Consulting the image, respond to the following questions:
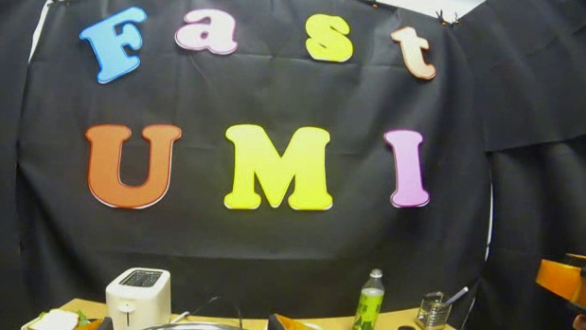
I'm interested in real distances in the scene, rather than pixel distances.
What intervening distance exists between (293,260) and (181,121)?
0.617 m

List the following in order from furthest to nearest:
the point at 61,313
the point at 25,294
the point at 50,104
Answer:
the point at 50,104 > the point at 25,294 > the point at 61,313

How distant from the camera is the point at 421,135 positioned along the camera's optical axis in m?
1.053

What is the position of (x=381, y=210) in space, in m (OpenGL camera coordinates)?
(0.306, -0.163, -0.983)

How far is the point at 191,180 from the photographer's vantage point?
0.901 meters

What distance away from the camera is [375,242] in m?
0.963

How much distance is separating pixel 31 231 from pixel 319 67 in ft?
3.917

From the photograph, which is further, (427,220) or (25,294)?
(427,220)

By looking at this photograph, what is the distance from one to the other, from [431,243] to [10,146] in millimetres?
1463

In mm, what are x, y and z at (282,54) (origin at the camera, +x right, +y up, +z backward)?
(-14, 454, -1046)

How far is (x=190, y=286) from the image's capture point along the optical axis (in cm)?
81.4

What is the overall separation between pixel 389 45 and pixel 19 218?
153.9cm

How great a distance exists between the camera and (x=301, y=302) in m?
0.871

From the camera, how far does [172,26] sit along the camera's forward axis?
978 mm

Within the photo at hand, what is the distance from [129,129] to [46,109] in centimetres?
33.6

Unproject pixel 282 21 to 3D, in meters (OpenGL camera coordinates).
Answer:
(0.002, 0.636, -1.077)

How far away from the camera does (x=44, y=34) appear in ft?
2.677

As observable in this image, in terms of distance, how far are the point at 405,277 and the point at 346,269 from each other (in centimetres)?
22.7

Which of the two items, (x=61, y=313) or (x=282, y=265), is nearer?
(x=61, y=313)

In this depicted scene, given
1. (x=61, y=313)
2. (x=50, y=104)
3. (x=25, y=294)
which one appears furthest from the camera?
(x=50, y=104)

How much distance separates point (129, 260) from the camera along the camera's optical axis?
2.560 feet

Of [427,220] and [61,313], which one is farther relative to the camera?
[427,220]

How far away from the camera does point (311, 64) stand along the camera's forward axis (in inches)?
41.64
